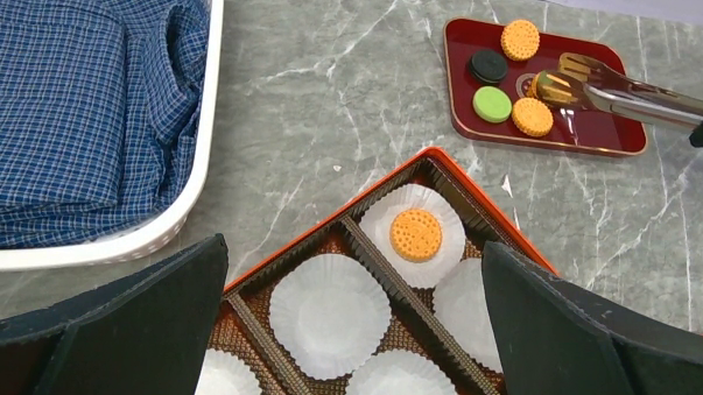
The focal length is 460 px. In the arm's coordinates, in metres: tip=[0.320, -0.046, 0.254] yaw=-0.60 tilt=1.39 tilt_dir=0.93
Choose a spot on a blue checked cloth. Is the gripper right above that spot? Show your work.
Blue checked cloth: at (102, 77)
Spot straight below the gripper: (298, 360)
Offset right in the picture ~ -0.184 m
Offset up in the picture ~ 0.209 m
Picture right, in the arm's axes = (cos(yaw), sin(yaw)) = (cos(-0.60), sin(-0.60)) = (0.825, -0.565)
Picture up, in the arm's axes = (-sin(yaw), cos(yaw)) = (0.565, 0.825)
Move = offset right * picture right + offset up * picture up = -0.184 * (0.825, -0.565) + 0.209 * (0.565, 0.825) = (-0.034, 0.276) m
Goal = tip + move = (0.320, -0.046) + (-0.034, 0.276) = (0.286, 0.230) m
Distance to move = sqrt((-0.034)**2 + 0.276**2) = 0.278 m
Lined up (within 0.02 m)? 0.278 >= 0.02, so no
